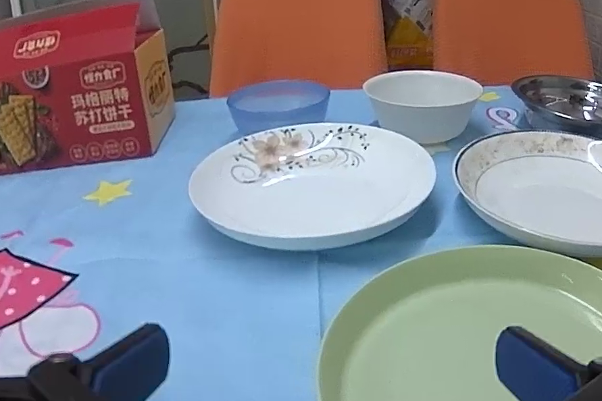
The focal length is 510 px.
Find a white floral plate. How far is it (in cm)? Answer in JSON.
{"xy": [305, 187], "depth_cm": 40.6}
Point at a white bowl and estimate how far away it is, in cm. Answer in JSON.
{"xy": [406, 113], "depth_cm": 43.9}
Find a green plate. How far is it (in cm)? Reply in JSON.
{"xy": [409, 391], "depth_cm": 22.7}
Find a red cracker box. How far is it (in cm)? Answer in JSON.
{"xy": [76, 86], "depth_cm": 43.5}
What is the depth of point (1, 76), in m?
0.417
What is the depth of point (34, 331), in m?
0.264
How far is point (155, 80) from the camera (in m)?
0.495
